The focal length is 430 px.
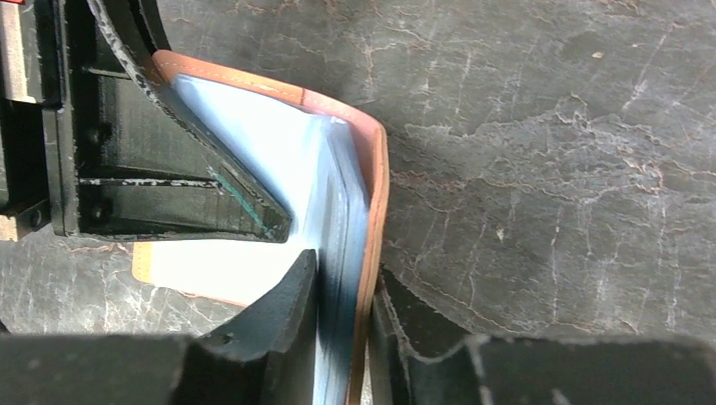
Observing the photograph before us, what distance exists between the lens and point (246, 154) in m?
0.172

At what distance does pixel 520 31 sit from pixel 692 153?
0.249 ft

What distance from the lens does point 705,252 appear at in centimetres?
14.3

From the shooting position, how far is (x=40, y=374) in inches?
1.23

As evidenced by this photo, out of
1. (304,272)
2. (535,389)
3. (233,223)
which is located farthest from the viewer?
(233,223)

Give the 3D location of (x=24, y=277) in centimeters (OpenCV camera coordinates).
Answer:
(-24.1, 5.4, 30.3)

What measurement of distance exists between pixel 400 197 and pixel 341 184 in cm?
6.1

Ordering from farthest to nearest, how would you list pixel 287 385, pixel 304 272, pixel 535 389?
pixel 304 272
pixel 287 385
pixel 535 389

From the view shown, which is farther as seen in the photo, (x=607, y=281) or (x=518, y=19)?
(x=518, y=19)

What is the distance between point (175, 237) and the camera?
0.170 meters

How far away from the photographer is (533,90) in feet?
0.562

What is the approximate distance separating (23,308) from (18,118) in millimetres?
232

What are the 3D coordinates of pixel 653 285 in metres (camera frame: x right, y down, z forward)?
(0.100, 0.028, 0.148)

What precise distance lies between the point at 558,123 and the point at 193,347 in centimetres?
16.2

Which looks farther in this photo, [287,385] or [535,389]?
[287,385]

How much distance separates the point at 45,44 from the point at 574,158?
0.596ft

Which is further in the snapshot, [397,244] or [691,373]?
[397,244]

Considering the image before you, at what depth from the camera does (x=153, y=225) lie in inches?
6.71

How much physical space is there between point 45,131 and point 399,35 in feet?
0.477

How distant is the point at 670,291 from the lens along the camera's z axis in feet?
0.478

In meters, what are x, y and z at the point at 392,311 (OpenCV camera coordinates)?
(0.007, 0.023, 0.093)

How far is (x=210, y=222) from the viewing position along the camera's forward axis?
0.174 m

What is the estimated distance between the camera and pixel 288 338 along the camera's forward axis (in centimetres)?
7.7
